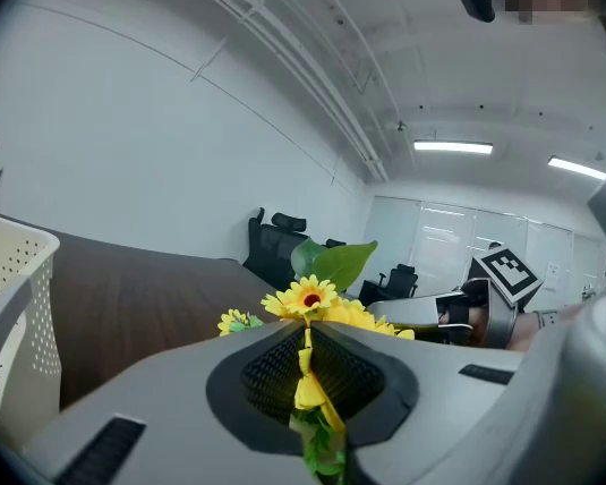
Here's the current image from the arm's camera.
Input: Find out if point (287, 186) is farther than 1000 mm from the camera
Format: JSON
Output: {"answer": true}
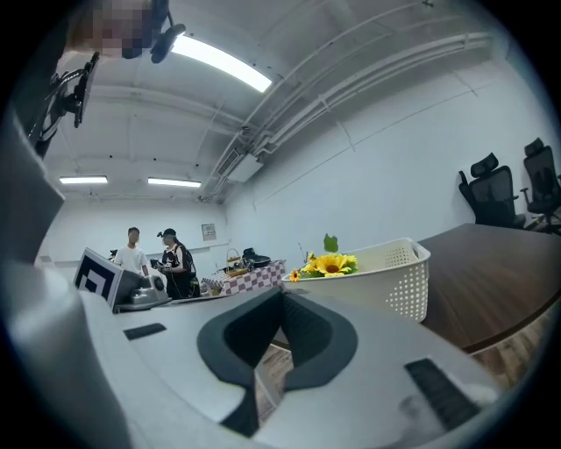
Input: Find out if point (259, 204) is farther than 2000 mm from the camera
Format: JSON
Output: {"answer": true}
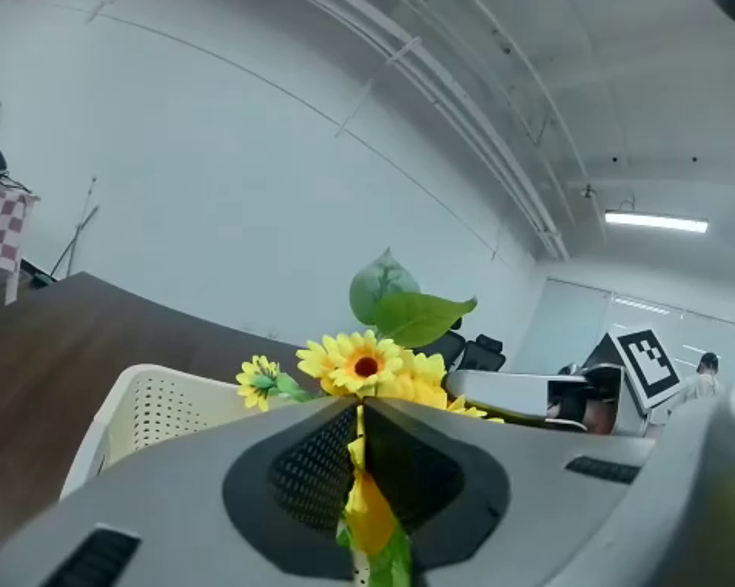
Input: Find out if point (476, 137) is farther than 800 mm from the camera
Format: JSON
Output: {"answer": true}
